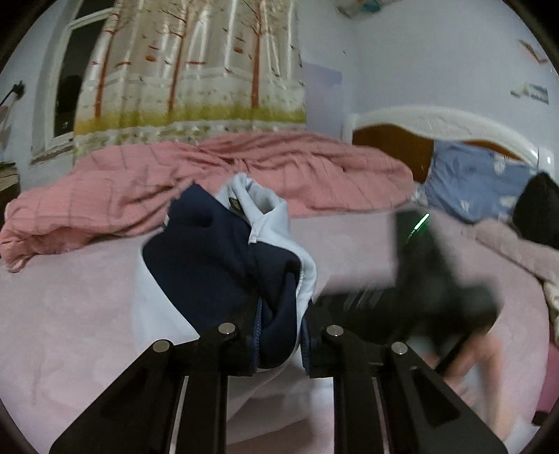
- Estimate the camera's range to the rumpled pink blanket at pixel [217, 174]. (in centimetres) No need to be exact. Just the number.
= 64
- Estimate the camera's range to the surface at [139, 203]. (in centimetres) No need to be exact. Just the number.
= 48
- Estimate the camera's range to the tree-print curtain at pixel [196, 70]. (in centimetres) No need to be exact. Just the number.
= 81
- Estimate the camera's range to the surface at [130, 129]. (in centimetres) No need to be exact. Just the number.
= 79
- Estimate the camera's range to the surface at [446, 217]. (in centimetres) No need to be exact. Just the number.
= 67
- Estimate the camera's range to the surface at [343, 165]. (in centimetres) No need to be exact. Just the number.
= 86
